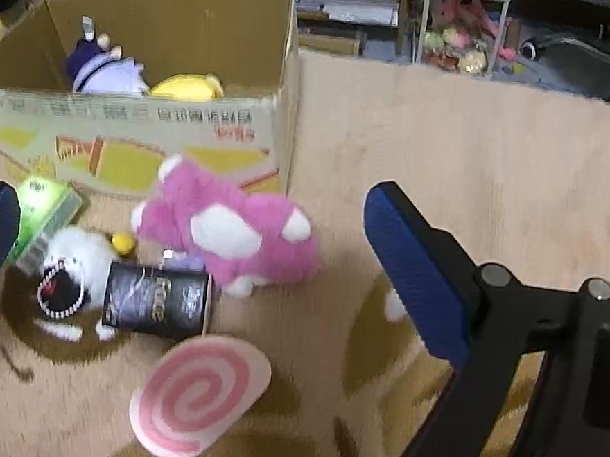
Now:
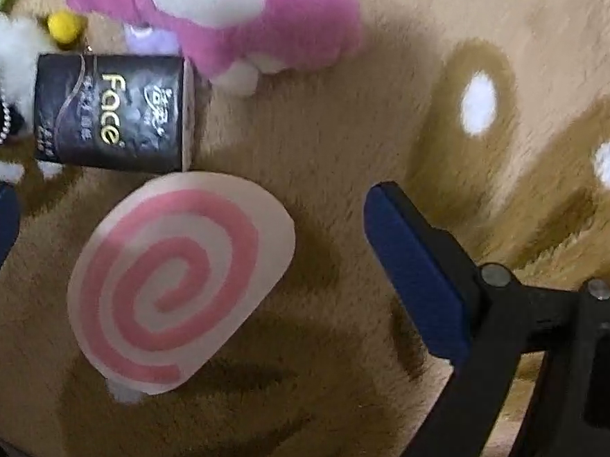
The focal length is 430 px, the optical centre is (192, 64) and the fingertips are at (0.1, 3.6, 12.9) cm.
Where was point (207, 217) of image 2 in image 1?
[221, 358]
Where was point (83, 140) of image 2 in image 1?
[139, 317]
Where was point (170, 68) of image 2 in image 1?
[200, 279]
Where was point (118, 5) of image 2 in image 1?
[171, 239]
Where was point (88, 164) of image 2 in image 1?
[138, 331]
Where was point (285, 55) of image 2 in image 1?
[270, 276]
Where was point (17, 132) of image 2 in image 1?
[84, 306]
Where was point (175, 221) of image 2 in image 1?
[202, 359]
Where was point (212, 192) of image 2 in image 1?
[224, 344]
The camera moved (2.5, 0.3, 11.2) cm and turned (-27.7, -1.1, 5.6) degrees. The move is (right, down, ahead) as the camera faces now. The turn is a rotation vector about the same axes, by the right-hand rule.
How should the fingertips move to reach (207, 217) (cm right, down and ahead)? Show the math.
Match in image 1: (221, 358)
Lens distortion: too large to triangulate
Depth ~ 11.6 cm
Right of the camera ~ 0.4 cm
Down from the camera ~ 4.3 cm
Offset = (right, down, depth) - fingertips = (0.4, 4.3, 11.6) - (0.1, 3.6, 12.9) = (0.3, 0.7, -1.3) cm
If I closed now, would that point be between the fingertips? yes
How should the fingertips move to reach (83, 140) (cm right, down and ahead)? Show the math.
Match in image 1: (139, 317)
Lens distortion: significant, but it mostly cancels in the depth
With the camera's turn undone = (139, 317) rotated by (27.7, 1.1, -5.6) degrees = (166, 88)
Disparity in x = 166 - 83 = 83 px
Pixels from centre = 166 - 192 = -26 px
Depth = (focal length * move right - pixels from centre * move ahead) / disparity = (430 * 2.5 - (-26) * 11.2) / 83 = (1075 - (-291.2)) / 83 = 1366.2 / 83 = 16.5 cm
Right of the camera = (x - centre x) * depth / focal length = (83 - 192) * 16.5 / 430 = -4.2 cm
Down from the camera = (y - centre y) * depth / focal length = (140 - 64) * 16.5 / 430 = 2.9 cm
Offset = (right, down, depth) - fingertips = (-4.2, 2.9, 16.5) - (0.1, 3.6, 12.9) = (-4.3, -0.7, 3.6) cm
If I closed now, would that point be between the fingertips? no
